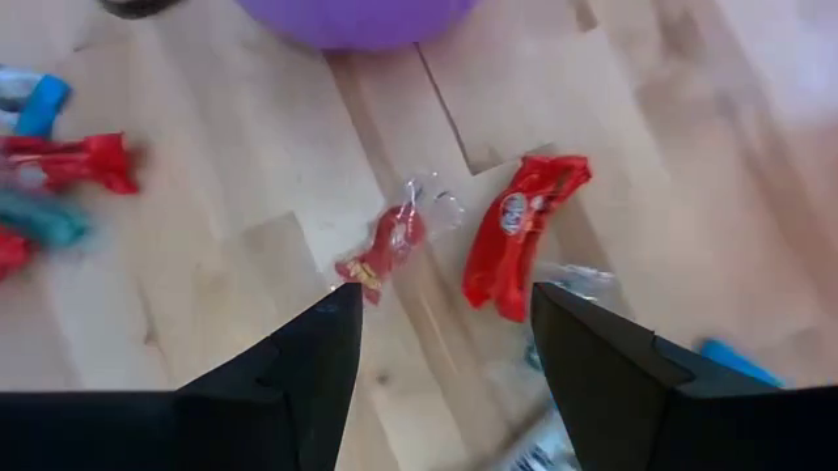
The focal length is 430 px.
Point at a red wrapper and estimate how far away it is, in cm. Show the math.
Pixel: (547, 178)
Endpoints: (490, 298), (555, 158)
Size in the image = √((555 - 490)² + (298 - 158)²) = 154 px
True size ≈ 7.2 cm
Distance from the camera = focal length · true size / size in the image = 430 · 7.2 / 154 = 20.1 cm
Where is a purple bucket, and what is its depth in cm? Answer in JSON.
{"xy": [368, 25], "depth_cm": 16.4}
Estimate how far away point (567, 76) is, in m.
0.208
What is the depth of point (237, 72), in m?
0.216
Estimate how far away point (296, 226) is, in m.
0.211
